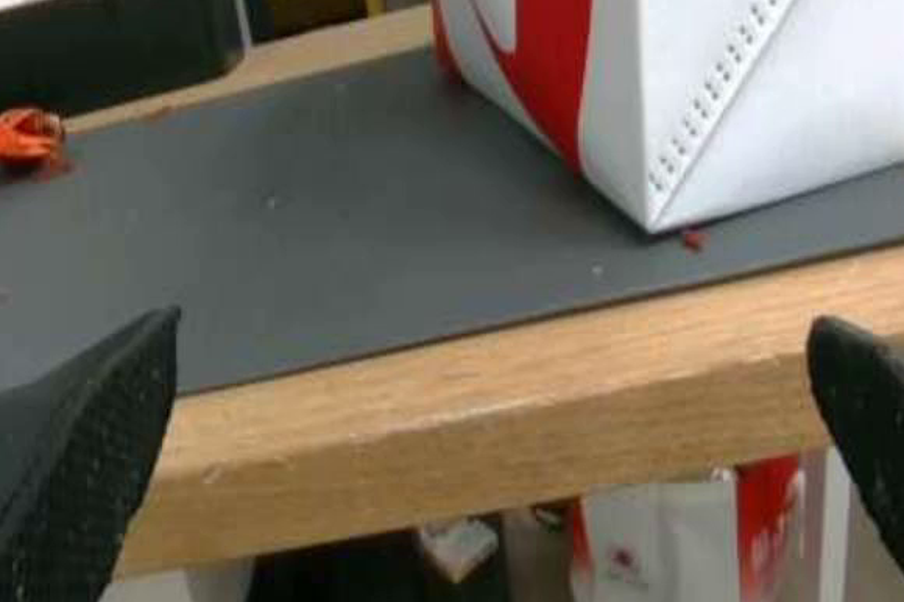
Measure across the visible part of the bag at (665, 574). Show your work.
Real span ≈ 25.6 cm
Edge pixels: (572, 557), (775, 595)
Span in pixels = sqrt((775 - 572)^2 + (595 - 557)^2) = 207 px
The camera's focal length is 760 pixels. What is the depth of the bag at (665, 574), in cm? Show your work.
Depth = focal length * real span / span in pixels = 760 * 25.6 / 207 = 94.0 cm
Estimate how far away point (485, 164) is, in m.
0.32
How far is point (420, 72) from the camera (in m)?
0.50
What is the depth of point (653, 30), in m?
0.20
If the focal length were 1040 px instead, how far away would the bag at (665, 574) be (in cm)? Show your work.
Depth = focal length * real span / span in pixels = 1040 * 25.6 / 207 = 128.6 cm
